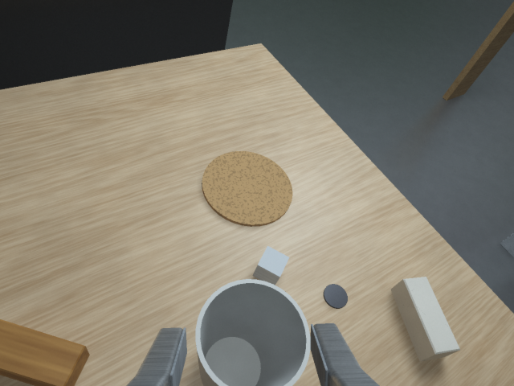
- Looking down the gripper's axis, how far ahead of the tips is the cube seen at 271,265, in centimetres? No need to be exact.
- Approximately 21 centimetres.
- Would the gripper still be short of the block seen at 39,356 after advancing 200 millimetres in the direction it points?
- No
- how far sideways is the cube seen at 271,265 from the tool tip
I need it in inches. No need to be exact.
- Looks like 1 inch right.
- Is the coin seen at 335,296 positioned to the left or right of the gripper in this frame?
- It's right for the coin seen at 335,296.
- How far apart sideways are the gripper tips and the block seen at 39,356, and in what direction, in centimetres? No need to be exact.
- Roughly 15 centimetres left for the block seen at 39,356.
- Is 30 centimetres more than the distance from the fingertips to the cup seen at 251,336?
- Yes
